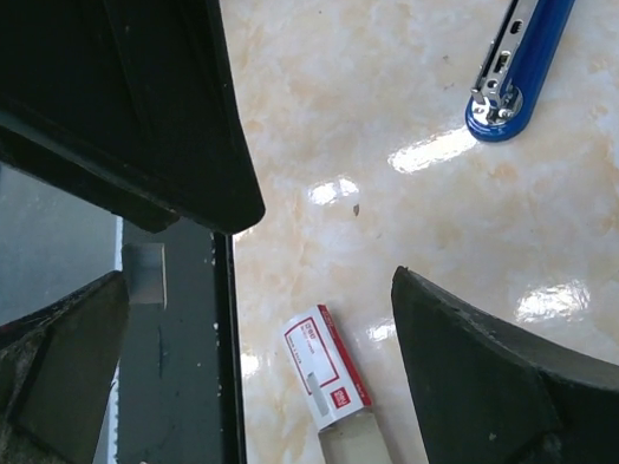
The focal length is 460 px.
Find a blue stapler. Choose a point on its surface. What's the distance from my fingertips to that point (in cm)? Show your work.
Where the fingertips would meet: pixel (261, 282), depth ≈ 14.9 cm
Blue stapler: pixel (507, 85), depth ≈ 26.2 cm
Ahead = object depth - fingertip depth = 26.2 - 14.9 = 11.3 cm
Right of the fingertips ≈ 13.8 cm
Down from the fingertips ≈ -9.7 cm
Distance = sqrt(ahead^2 + right^2 + down^2) = sqrt(11.3^2 + 13.8^2 + (-9.7)^2) = 20.3 cm
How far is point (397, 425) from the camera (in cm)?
27.0
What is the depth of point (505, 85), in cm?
26.1
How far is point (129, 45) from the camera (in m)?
0.10
